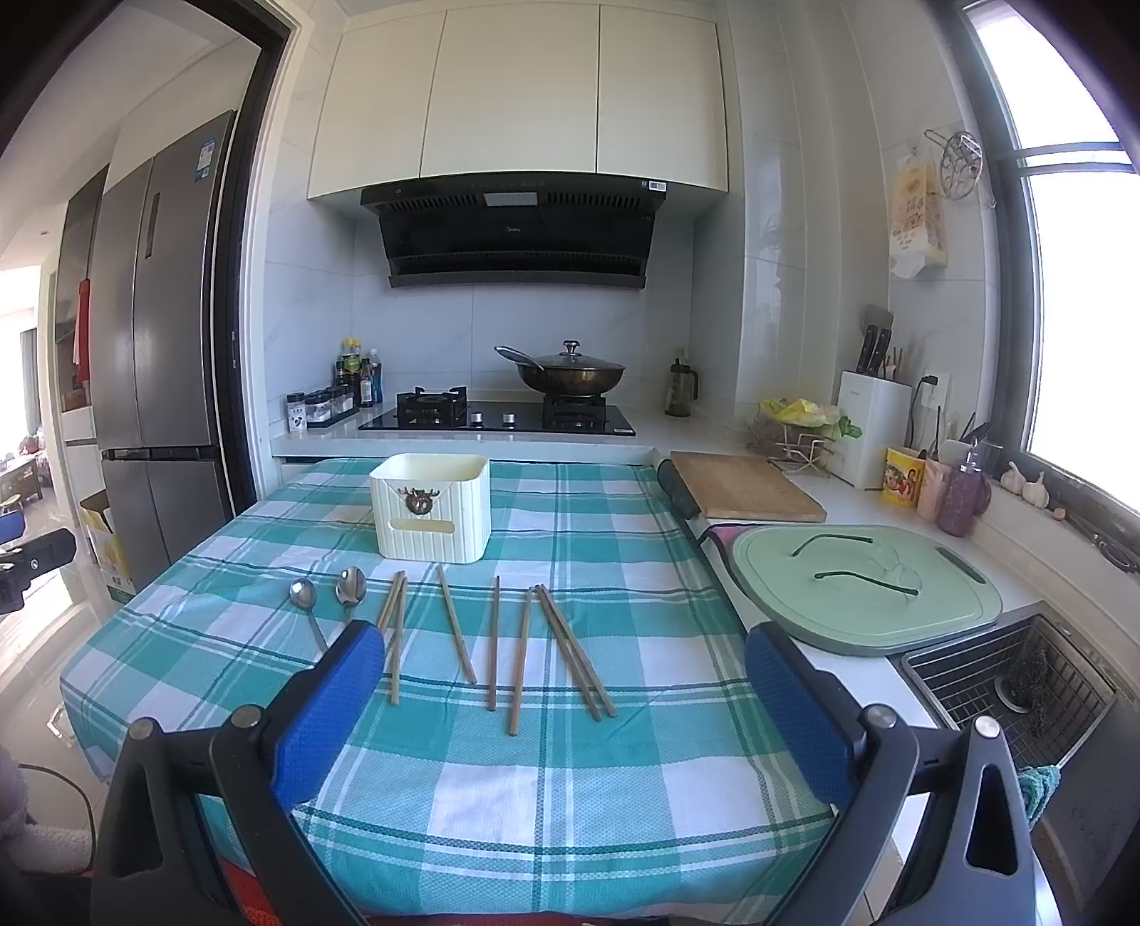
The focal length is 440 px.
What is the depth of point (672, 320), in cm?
146.1
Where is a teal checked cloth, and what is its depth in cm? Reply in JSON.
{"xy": [678, 805], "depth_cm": 26.2}
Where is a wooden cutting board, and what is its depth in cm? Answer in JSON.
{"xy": [730, 486], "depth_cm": 71.7}
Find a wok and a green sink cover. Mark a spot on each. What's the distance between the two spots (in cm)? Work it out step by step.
Wok: at (556, 374), depth ≈ 114.0 cm
Green sink cover: at (853, 615), depth ≈ 36.6 cm
Difference in the image plane ≈ 54.4 cm
Depth difference = 114.0 − 36.6 = 77.4 cm
Straight-line distance = √(difference in the image plane² + depth difference²) = √(54.4² + 77.4²) = 94.6 cm
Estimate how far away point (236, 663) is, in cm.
35.5
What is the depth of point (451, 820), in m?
0.245
